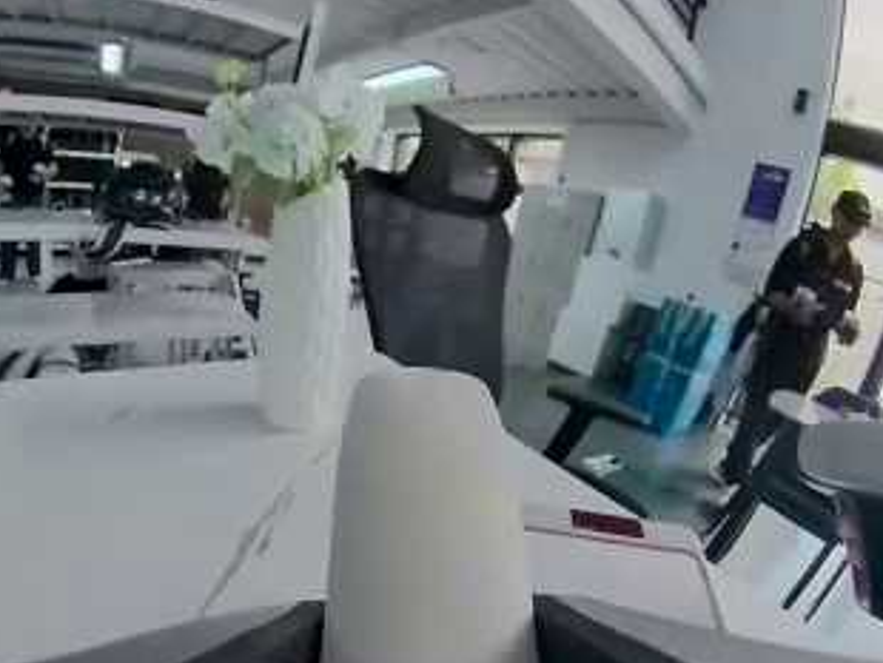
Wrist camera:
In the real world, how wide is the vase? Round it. Roughly 6 cm.
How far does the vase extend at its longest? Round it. Roughly 18 cm.
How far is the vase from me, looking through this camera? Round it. Roughly 31 cm.
